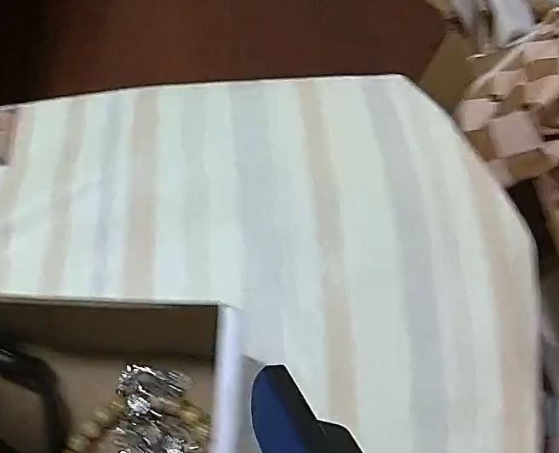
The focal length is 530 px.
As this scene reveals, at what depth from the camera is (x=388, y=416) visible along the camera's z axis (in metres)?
0.23

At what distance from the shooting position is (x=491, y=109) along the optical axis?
0.56 metres

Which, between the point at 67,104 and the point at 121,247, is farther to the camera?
the point at 67,104

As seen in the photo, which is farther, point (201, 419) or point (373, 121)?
point (373, 121)

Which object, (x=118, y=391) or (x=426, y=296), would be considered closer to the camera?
(x=118, y=391)

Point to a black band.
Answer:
(30, 411)

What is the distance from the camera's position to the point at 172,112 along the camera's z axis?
30.1 cm

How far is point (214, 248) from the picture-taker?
262 millimetres

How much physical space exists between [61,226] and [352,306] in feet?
0.52

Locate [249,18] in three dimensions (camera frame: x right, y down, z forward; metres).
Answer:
(-0.041, -0.415, 0.999)

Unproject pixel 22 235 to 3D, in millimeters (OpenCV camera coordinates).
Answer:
(-141, 5, 264)

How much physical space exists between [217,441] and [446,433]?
12.2 centimetres

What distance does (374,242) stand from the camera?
261 millimetres

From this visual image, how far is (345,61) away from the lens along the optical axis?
94.3cm

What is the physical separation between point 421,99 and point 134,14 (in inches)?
34.97

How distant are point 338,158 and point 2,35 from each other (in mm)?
1038

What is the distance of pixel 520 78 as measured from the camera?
1.818 ft

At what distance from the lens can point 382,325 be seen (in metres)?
0.24
